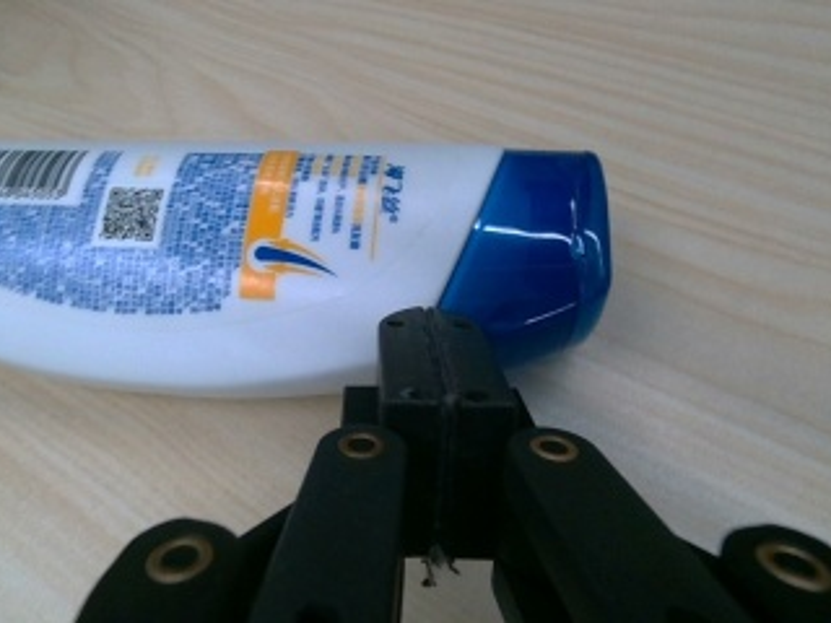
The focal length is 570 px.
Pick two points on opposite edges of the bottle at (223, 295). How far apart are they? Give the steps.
Actual size: about 5.4 cm
Edge pixels: (223, 393), (225, 143)
Apparent size = sqrt((225 - 223)^2 + (393 - 143)^2) = 250 px
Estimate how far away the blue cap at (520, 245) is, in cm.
11.2
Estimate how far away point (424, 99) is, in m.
0.173
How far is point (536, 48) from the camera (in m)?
0.178
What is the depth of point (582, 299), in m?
0.111
